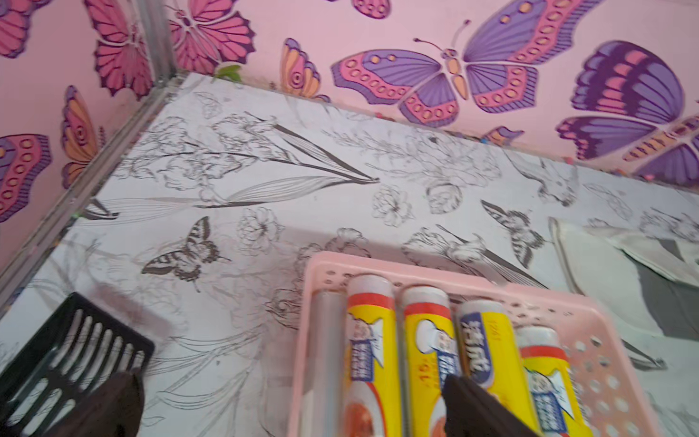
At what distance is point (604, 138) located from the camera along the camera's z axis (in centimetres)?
56.4

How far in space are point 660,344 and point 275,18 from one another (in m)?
0.596

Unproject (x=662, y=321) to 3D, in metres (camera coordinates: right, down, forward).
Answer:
(0.332, 0.104, 0.417)

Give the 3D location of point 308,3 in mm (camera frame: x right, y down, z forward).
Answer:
(-62, -290, 450)

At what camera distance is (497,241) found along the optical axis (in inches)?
17.22

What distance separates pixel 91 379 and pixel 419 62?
0.537 m

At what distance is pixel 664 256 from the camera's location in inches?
18.52

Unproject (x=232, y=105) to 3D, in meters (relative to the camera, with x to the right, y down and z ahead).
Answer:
(-0.187, -0.167, 0.476)

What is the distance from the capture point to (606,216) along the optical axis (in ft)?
1.671

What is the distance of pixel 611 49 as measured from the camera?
47.3cm

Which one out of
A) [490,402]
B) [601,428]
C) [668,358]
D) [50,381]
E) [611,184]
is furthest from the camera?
[611,184]

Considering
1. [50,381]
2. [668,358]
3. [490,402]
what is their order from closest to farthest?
1. [490,402]
2. [50,381]
3. [668,358]

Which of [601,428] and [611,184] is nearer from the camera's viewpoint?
[601,428]

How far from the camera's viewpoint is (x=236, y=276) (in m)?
0.325

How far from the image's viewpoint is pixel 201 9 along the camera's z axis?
0.464 metres

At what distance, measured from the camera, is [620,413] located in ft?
0.917

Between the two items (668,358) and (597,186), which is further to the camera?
(597,186)

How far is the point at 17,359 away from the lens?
8.36 inches

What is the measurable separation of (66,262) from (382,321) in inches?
12.57

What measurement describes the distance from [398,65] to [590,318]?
377 millimetres

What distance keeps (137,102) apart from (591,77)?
27.08 inches

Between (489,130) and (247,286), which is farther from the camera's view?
(489,130)

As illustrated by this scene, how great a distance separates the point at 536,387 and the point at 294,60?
0.492 m
